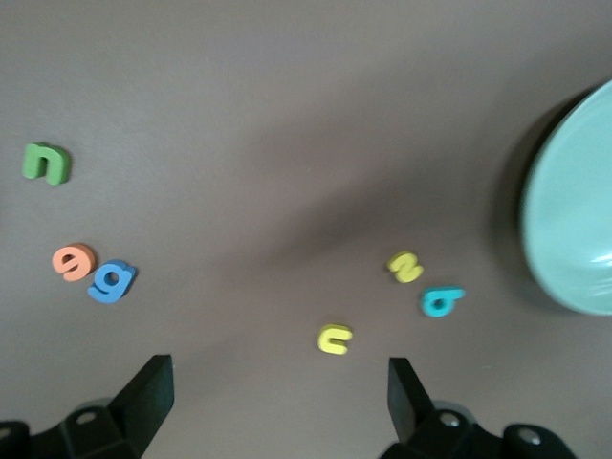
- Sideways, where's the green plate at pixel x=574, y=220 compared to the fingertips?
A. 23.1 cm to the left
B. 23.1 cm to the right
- B. 23.1 cm to the right
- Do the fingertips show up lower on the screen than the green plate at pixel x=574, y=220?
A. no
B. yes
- B. yes
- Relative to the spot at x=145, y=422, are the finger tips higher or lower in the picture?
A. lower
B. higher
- B. higher
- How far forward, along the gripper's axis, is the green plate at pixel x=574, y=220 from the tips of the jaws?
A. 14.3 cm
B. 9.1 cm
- A. 14.3 cm
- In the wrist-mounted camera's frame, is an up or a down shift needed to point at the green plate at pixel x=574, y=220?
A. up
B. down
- A. up
